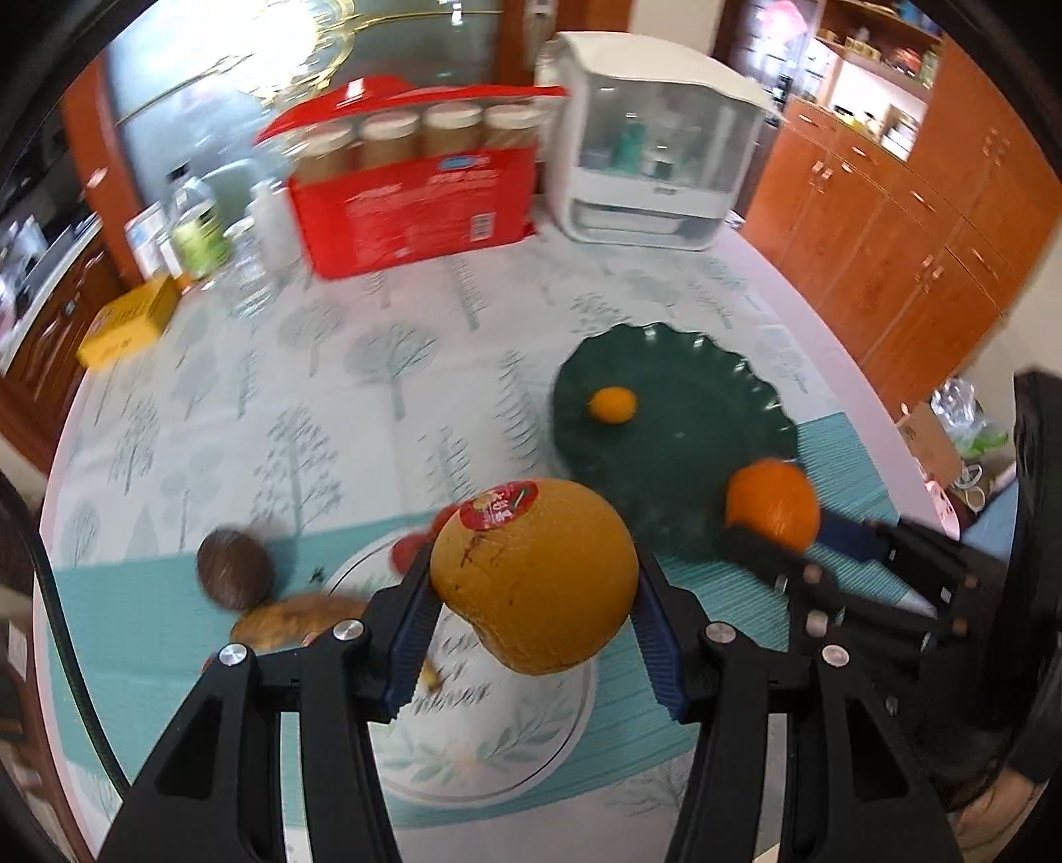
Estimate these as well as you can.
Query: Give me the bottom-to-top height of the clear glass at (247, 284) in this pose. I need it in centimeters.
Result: Its top is 6.7 centimetres up.
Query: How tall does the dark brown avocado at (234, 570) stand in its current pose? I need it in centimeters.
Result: It stands 5.7 centimetres high.
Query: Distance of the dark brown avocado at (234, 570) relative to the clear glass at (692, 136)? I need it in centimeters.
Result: Around 64.4 centimetres.
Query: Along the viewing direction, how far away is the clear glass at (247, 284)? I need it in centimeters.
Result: Looks like 38.6 centimetres.
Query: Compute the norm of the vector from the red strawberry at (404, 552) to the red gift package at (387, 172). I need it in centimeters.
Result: Around 36.3 centimetres, point to point.
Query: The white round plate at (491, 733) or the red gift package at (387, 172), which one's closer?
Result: The closer one is the white round plate.
